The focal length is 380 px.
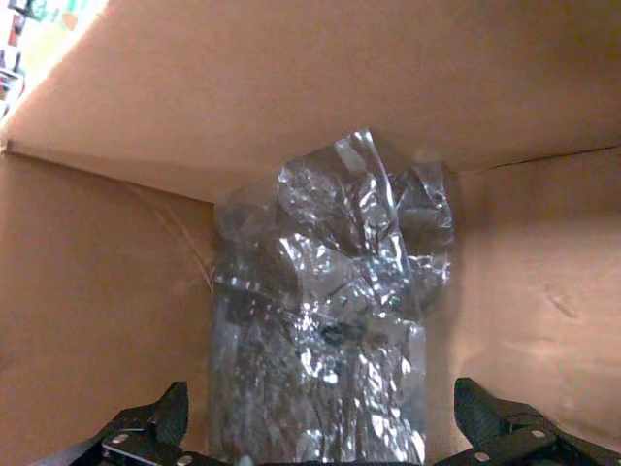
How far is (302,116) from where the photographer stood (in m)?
0.14

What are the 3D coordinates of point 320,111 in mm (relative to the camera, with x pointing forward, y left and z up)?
(139, -5, 44)

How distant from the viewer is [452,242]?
18.3cm

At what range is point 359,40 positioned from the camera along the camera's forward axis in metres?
0.10

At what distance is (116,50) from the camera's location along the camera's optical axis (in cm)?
11.1

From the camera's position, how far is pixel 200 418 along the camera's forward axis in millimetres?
254

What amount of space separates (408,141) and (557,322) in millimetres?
96

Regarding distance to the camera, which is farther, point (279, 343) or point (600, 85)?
point (279, 343)

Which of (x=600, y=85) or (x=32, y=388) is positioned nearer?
(x=600, y=85)

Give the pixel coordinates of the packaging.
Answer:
[329, 320]

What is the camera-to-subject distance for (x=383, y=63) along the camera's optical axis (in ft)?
0.36

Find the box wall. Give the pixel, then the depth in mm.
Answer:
(291, 87), 125 mm

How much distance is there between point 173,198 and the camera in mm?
251

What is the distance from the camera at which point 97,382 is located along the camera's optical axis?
0.21 meters

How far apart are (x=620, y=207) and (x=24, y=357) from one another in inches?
10.72

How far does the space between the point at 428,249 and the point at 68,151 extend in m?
0.18

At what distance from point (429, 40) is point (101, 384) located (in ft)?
0.75

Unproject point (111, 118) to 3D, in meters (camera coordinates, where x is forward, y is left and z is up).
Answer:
(0.153, 0.080, 0.046)

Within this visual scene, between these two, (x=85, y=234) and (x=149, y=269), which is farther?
(x=149, y=269)
